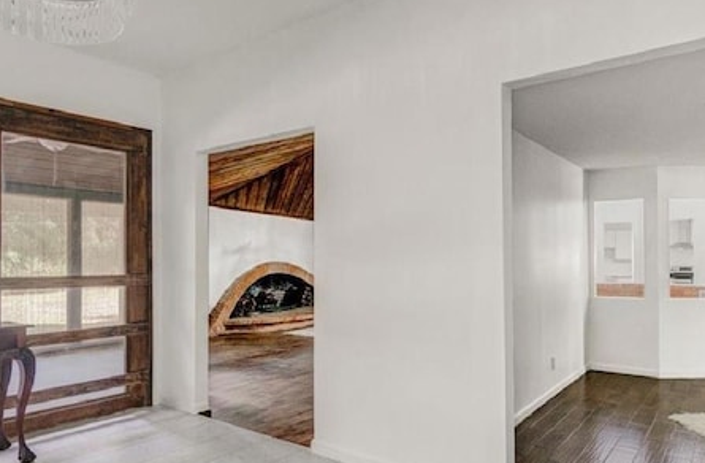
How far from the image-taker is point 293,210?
9.69 m

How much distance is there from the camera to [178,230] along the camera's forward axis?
4.37 m

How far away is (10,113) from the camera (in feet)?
12.0

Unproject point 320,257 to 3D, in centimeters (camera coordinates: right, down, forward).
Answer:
(-21, 18, 337)

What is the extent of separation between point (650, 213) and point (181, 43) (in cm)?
534

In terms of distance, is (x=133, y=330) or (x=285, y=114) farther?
(x=133, y=330)

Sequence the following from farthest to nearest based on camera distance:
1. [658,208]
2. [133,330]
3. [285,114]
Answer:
[658,208]
[133,330]
[285,114]

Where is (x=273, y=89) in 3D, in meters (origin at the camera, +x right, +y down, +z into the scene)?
(-0.57, -1.01, 3.69)

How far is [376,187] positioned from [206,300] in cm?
201

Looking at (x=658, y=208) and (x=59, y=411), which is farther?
(x=658, y=208)

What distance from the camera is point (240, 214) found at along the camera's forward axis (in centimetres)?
871

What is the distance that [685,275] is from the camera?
253 inches

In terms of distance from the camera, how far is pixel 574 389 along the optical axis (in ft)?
17.2

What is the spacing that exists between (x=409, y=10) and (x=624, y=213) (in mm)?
4624

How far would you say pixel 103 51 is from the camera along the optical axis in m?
4.07

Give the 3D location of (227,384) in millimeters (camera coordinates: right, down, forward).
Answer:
(-1295, 1580, 5188)

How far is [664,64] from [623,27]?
794 mm

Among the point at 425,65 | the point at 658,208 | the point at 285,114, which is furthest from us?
the point at 658,208

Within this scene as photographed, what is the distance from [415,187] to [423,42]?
0.83 metres

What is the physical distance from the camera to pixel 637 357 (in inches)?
236

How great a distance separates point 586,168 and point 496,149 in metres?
4.15

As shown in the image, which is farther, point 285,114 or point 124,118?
point 124,118

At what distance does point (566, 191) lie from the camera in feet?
18.4
